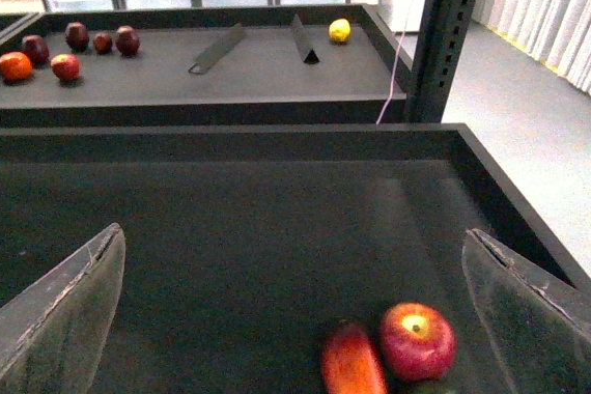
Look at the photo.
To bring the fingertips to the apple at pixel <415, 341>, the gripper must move 15.5 centimeters to the right, 32.1 centimeters down and 19.8 centimeters forward.
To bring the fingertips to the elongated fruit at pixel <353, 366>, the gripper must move 8.8 centimeters to the right, 33.5 centimeters down and 17.9 centimeters forward.
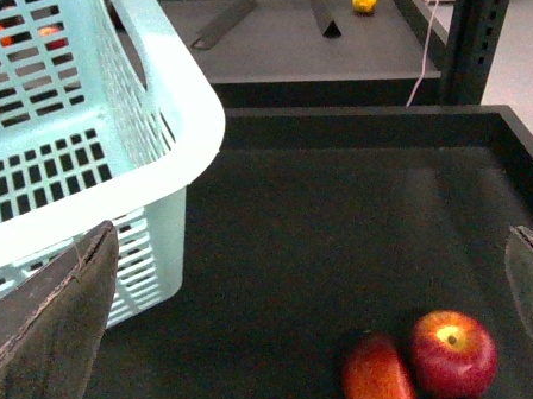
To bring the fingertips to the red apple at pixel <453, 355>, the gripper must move 15.8 centimeters to the right, 32.2 centimeters down and 19.8 centimeters forward.
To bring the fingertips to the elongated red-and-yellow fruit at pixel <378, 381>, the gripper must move 8.7 centimeters to the right, 33.6 centimeters down and 18.2 centimeters forward.
